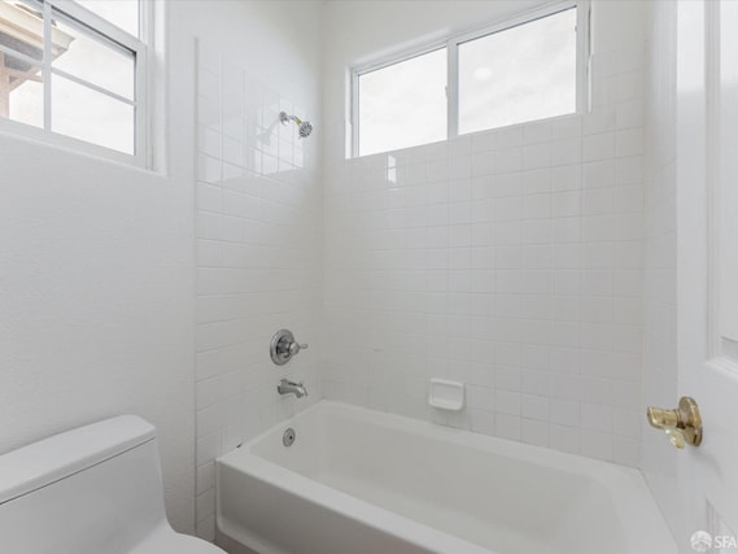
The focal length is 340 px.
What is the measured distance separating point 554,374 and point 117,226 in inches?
69.9

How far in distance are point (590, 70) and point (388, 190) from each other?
39.4 inches

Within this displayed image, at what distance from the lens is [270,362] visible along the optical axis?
1682mm

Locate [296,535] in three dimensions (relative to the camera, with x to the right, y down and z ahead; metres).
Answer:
(-0.26, 0.91, 1.19)

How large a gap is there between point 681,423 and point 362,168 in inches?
67.6

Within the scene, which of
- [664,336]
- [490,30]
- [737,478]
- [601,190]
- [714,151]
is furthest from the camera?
[490,30]

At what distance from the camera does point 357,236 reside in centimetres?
195

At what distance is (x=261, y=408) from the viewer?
5.31 ft

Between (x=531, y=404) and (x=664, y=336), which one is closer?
(x=664, y=336)

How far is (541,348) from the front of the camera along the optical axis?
1.52 metres

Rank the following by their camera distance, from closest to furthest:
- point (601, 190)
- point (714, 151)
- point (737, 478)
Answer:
point (737, 478) → point (714, 151) → point (601, 190)

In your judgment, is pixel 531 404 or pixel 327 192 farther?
pixel 327 192

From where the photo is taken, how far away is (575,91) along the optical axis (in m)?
1.52

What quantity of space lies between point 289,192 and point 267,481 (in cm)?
133

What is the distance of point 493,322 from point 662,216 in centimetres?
74

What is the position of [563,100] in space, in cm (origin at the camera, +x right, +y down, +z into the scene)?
(87, -79, 155)

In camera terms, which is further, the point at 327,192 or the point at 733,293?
the point at 327,192

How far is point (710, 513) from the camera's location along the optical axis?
478 mm

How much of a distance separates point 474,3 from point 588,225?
119 centimetres

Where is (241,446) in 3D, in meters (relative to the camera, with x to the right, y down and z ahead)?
(-0.56, 0.75, 1.48)

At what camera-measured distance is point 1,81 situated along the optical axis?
93cm

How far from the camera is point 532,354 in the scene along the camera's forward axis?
60.6 inches

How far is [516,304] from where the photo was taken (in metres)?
1.57
